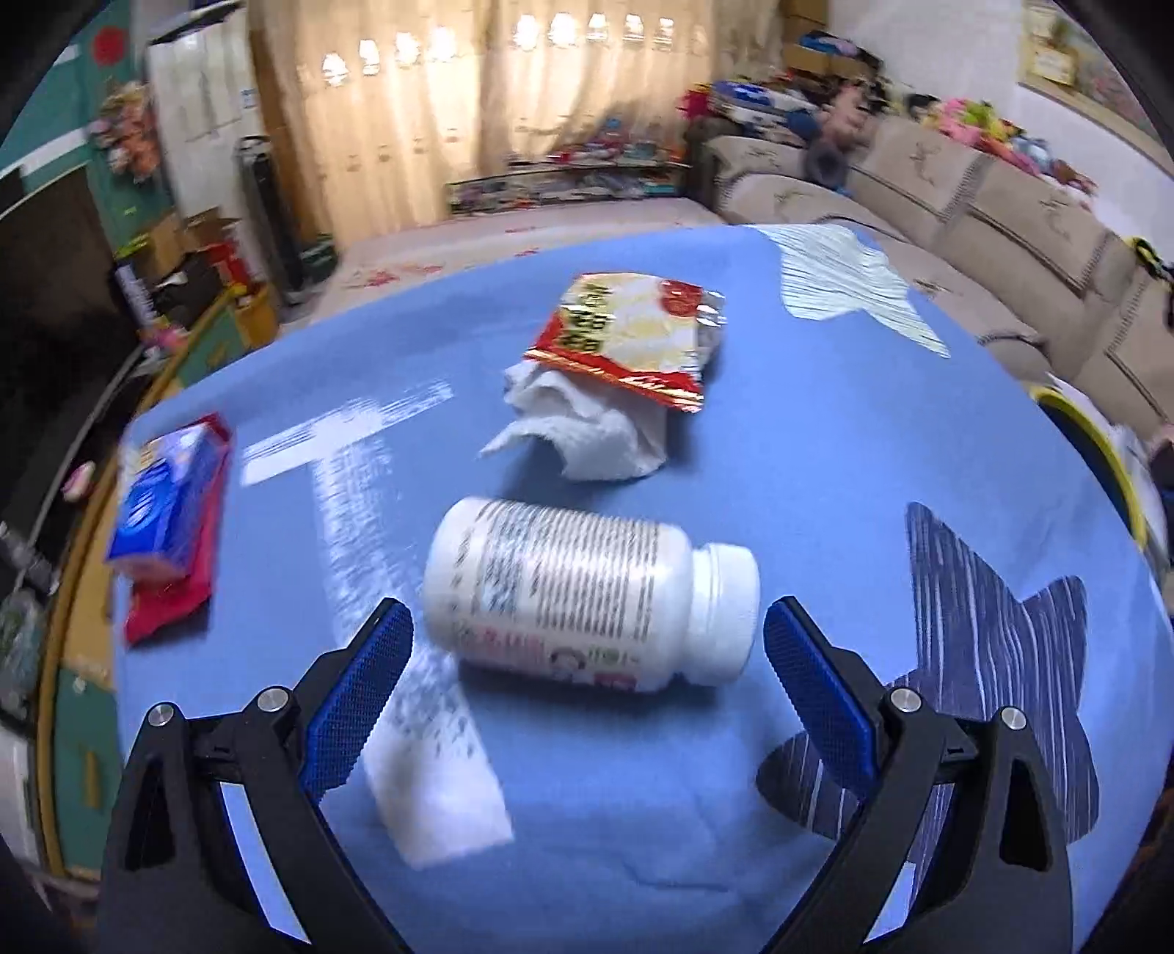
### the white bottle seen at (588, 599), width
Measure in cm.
4.1

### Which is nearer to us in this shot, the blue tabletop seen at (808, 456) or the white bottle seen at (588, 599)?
white bottle

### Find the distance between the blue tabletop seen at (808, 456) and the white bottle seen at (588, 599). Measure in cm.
13.3

